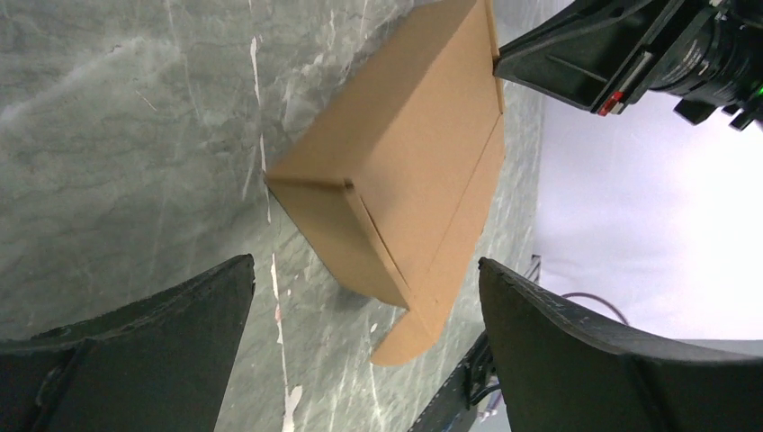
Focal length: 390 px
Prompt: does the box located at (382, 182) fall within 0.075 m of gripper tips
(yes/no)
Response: yes

